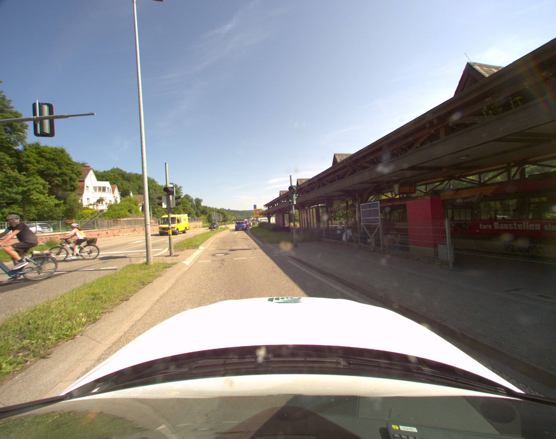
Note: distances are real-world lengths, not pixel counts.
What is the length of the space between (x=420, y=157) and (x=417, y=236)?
2.55 m

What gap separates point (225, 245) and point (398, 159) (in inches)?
423

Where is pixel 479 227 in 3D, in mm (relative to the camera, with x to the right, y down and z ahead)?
(12234, 559, 12887)

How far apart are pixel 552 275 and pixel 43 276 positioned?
13.3m

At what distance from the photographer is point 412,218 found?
23.4 feet

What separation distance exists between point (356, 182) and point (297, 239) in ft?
20.3

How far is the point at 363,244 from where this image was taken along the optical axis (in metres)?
9.20

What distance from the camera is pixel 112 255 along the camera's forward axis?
11.2 m

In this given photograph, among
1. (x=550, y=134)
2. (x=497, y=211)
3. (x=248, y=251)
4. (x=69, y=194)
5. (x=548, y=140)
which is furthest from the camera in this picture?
(x=69, y=194)

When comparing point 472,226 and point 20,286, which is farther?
point 472,226

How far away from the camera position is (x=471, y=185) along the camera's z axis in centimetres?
1443

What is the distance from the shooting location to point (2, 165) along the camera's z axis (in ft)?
89.7

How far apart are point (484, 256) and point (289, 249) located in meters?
7.15

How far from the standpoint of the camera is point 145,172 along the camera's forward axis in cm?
710

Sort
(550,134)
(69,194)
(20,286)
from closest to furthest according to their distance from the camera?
(550,134), (20,286), (69,194)

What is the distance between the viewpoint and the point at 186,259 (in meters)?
8.76

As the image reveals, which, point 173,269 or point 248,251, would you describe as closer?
point 173,269

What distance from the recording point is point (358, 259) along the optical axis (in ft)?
23.7

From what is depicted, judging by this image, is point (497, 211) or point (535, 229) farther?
point (497, 211)

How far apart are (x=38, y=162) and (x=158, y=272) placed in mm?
40024

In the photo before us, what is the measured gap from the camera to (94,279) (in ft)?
19.6

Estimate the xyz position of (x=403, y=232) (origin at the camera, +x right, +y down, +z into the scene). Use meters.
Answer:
(3.95, 0.47, 6.77)

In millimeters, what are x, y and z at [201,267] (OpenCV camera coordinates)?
(-2707, 1644, 6976)
